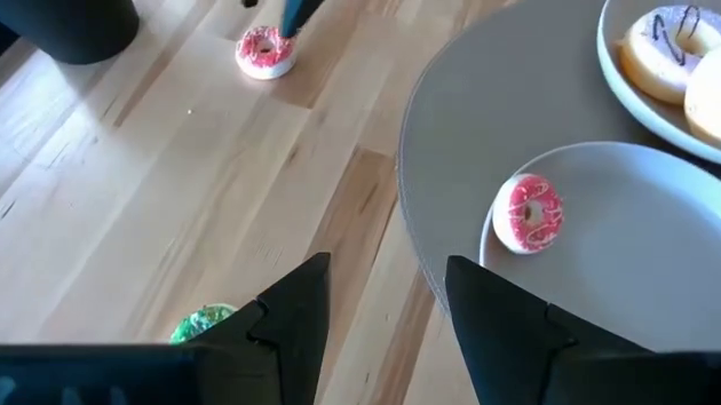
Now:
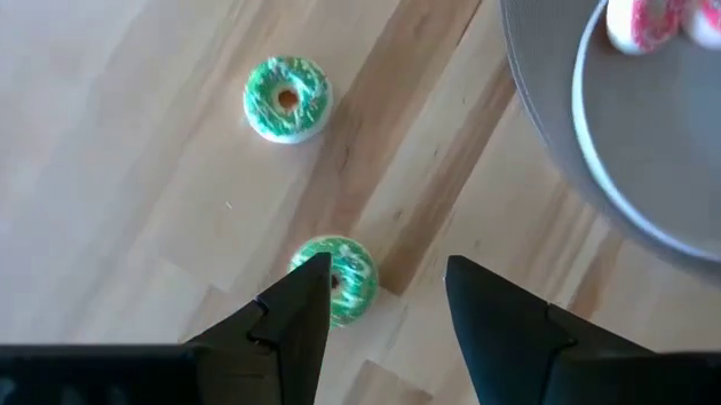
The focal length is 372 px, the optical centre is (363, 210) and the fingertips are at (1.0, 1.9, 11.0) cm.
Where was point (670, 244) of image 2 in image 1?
out of view
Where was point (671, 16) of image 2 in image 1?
[549, 219]
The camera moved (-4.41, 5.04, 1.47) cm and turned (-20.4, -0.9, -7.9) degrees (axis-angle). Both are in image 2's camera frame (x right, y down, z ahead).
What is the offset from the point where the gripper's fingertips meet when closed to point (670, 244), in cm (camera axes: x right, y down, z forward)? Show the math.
Same point in image 1: out of view, so can't triangulate
Depth by eye ≈ 22.2 cm
Right of the camera ≈ 18.6 cm
Down from the camera ≈ 2.1 cm
Offset = (right, down, depth) − fingertips = (18.6, 2.1, 22.2) − (1.0, 1.9, 11.0) = (17.6, 0.2, 11.2) cm
If I closed now, would that point be between the fingertips? no
